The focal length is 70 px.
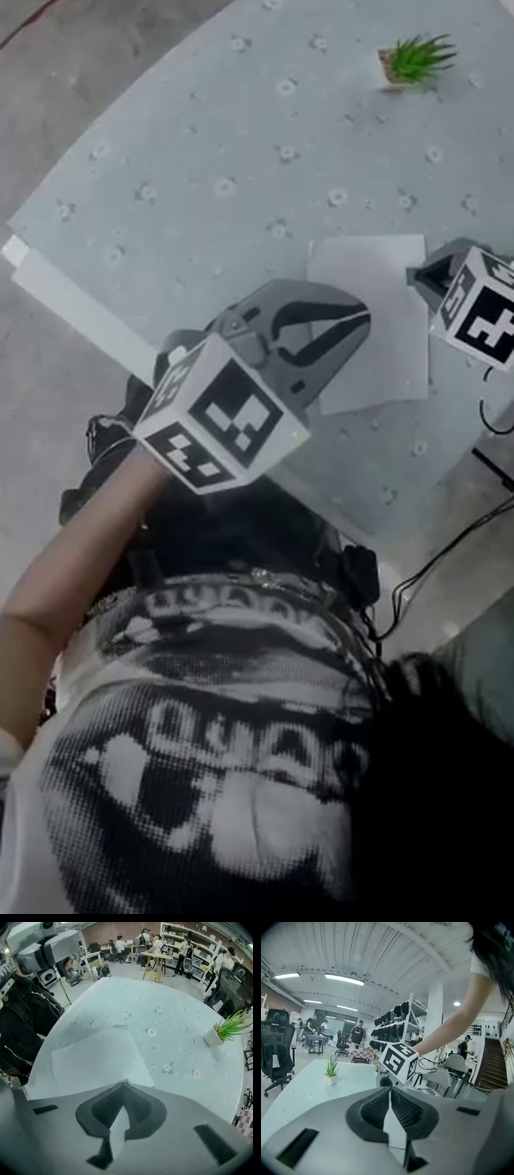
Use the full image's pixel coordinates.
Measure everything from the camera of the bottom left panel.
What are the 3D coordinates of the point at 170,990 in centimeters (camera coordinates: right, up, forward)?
(17.3, 22.1, 22.0)

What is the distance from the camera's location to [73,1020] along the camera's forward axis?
7.71 inches

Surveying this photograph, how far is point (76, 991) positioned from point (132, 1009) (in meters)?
2.407

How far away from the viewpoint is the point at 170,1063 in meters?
0.146

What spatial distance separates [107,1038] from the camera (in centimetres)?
17.1

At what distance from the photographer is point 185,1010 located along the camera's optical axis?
18.7 centimetres

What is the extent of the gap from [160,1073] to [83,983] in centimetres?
280.9

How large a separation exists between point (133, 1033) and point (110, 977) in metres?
0.350

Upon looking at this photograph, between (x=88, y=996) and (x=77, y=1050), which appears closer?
(x=77, y=1050)

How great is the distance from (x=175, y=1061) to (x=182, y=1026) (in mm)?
102

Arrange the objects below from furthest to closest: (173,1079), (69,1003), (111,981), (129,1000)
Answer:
(69,1003) → (111,981) → (129,1000) → (173,1079)

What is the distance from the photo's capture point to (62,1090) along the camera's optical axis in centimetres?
13.7

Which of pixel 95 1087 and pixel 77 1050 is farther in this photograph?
pixel 77 1050

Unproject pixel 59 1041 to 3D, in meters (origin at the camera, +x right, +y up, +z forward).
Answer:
(-0.206, 0.019, 0.177)

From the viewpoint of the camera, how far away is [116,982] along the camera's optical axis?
0.250m

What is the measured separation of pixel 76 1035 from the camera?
0.587 feet

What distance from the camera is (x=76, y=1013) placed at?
0.668ft

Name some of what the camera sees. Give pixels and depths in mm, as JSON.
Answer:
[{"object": "paper", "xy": [97, 1056], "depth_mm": 160}]
